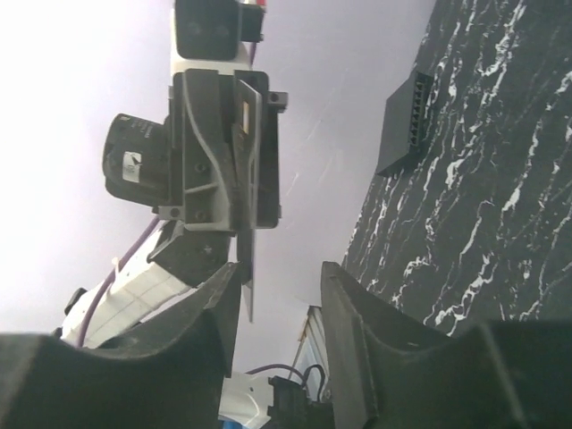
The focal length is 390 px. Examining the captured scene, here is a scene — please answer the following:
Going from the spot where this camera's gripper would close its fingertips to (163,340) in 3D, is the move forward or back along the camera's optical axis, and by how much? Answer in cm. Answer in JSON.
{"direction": "back", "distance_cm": 7.7}

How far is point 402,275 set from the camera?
57.6cm

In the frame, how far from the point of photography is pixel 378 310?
9.1 centimetres

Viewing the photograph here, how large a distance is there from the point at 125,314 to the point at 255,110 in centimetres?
29.4

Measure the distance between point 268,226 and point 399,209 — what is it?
43.4 centimetres

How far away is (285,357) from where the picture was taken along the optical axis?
946mm

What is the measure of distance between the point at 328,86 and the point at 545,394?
796 millimetres

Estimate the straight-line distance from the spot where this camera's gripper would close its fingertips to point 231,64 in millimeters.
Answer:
178

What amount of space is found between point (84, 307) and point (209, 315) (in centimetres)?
41.1

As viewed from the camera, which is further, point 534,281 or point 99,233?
point 99,233

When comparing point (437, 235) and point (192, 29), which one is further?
point (437, 235)

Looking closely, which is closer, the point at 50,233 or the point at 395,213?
the point at 395,213

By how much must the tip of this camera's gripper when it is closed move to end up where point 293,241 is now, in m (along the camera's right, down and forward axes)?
(0.025, 0.041, 0.707)

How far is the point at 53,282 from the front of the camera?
2.623 ft

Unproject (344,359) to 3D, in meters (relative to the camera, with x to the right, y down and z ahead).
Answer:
(0.014, 0.034, 0.090)

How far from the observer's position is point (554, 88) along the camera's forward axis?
391 mm

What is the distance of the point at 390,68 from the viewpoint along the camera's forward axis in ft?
2.56

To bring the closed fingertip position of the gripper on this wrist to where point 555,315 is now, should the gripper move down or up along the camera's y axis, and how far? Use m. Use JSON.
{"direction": "down", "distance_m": 0.066}

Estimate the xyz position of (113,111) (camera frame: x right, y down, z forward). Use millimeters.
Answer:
(-325, -195, 731)

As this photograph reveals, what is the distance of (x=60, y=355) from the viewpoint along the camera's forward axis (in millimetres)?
36

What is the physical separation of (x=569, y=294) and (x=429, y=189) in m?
0.27

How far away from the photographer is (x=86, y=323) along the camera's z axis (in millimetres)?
419

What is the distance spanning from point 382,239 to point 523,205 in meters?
0.29

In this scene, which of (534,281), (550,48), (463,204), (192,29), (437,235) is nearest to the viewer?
(192,29)

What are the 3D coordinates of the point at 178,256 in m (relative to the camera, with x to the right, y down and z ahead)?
(-0.099, 0.039, 0.356)

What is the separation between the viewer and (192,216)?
0.785 feet

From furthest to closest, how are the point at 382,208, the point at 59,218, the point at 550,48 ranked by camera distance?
the point at 59,218 > the point at 382,208 > the point at 550,48
